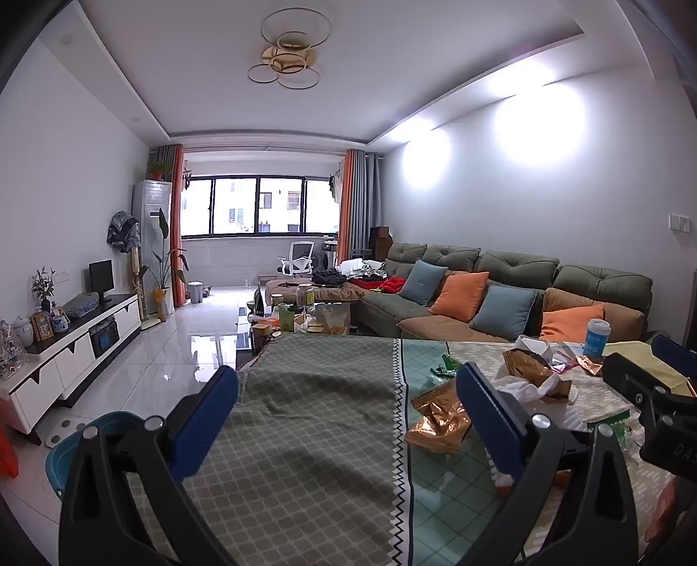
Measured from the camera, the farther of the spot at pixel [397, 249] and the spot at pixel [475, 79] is the spot at pixel [397, 249].
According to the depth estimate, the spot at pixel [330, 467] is 0.18 meters from the camera.
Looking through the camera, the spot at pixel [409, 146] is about 3.11 meters away.
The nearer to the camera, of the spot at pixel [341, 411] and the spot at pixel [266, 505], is the spot at pixel [266, 505].
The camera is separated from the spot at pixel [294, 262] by 3.98 meters.
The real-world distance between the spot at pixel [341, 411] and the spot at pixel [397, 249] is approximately 2.89 meters.
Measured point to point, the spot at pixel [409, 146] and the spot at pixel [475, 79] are 1.67 meters apart.
